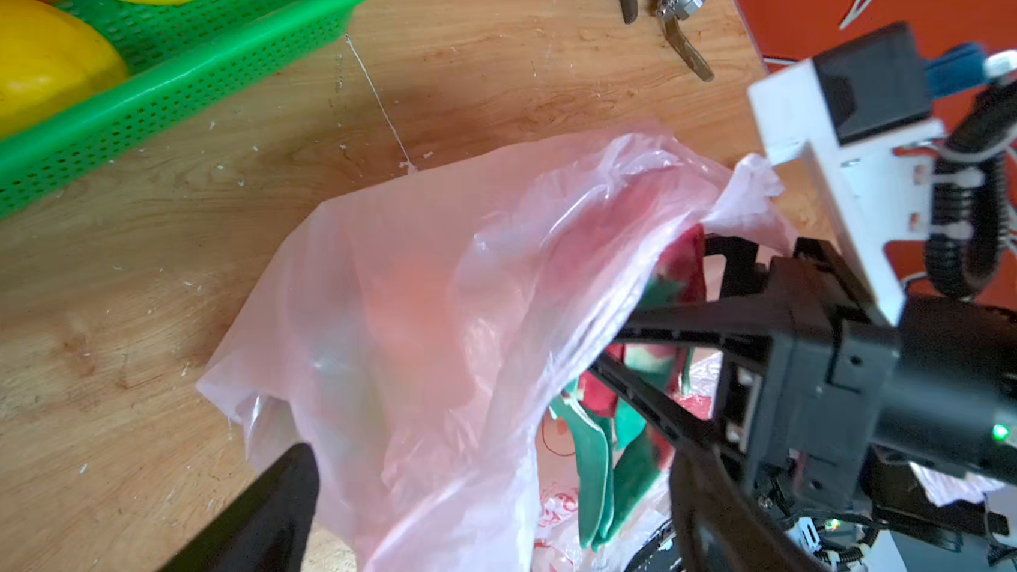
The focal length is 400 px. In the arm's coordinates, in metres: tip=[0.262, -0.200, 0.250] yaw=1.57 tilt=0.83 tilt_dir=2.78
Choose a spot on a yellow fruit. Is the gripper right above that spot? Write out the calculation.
Yellow fruit: at (24, 60)
Spot straight below the gripper: (374, 396)
Offset right in the picture ≈ -0.197 m
Offset up in the picture ≈ 0.164 m
Picture right, in the arm's axes = (cos(yaw), sin(yaw)) = (cos(1.57), sin(1.57)) = (0.001, 1.000)
Picture up, in the arm's axes = (-sin(yaw), cos(yaw)) = (-1.000, 0.001)
Move = offset right × picture right + offset up × picture up = -0.197 × (0.001, 1.000) + 0.164 × (-1.000, 0.001) = (-0.164, -0.197) m
Goal = tip + move = (0.262, -0.200) + (-0.164, -0.197) = (0.098, -0.397) m
Length of the move = √((-0.164)² + (-0.197)²) = 0.256 m
Lined up (within 0.02 m)? 0.256 ≥ 0.02, so no
